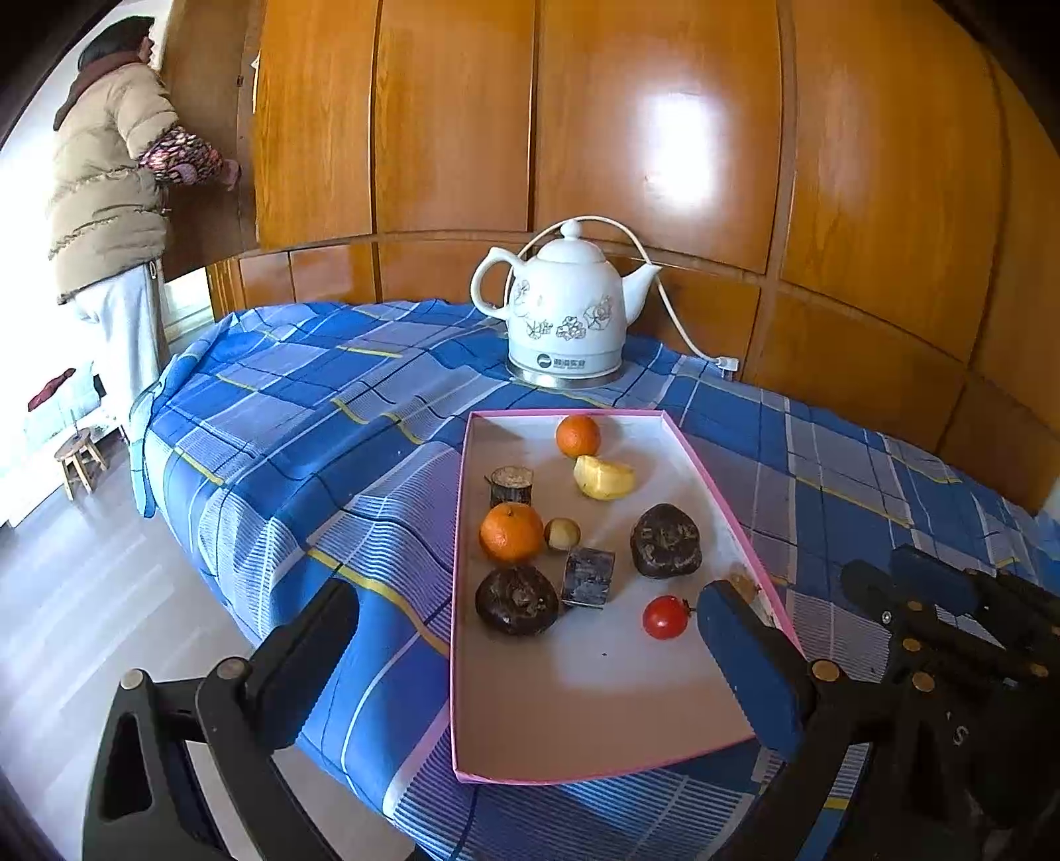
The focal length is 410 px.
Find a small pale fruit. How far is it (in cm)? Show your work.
Location: (601, 479)
Endpoints: (574, 472), (634, 488)
Size in pixels = sqrt((634 - 574)**2 + (488 - 472)**2) = 62 px
True size ~ 4.9 cm
Depth = focal length * true size / size in pixels = 410 * 4.9 / 62 = 32.4 cm
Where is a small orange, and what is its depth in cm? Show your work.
Location: (576, 434)
Endpoints: (555, 439), (600, 431)
Size in pixels = sqrt((600 - 555)**2 + (439 - 431)**2) = 46 px
True size ~ 3.8 cm
Depth = focal length * true size / size in pixels = 410 * 3.8 / 46 = 33.9 cm
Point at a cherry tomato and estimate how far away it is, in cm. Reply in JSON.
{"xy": [668, 614], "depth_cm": 20.4}
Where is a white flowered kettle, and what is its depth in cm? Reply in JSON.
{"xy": [568, 312], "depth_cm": 42.7}
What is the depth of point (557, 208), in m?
0.554
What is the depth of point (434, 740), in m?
0.162
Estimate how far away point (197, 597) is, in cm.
78.4
